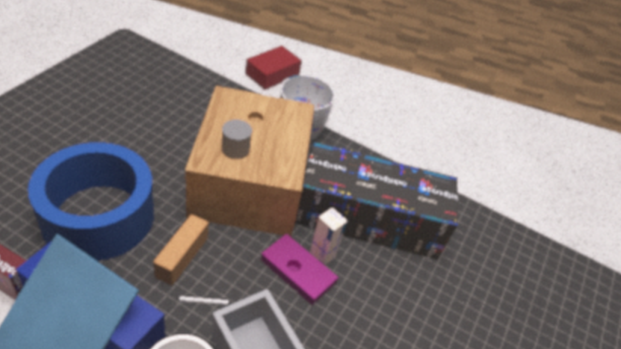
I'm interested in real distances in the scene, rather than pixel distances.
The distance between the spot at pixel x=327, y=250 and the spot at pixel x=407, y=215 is 8cm.
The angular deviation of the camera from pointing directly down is 45°.
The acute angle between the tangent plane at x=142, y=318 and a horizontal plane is 0°.
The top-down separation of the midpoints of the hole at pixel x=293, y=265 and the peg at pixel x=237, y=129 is 11cm.
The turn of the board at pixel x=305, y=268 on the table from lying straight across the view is 42°.
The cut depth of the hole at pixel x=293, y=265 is 1cm.
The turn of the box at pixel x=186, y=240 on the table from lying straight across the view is 67°.
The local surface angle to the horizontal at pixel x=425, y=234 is 90°.
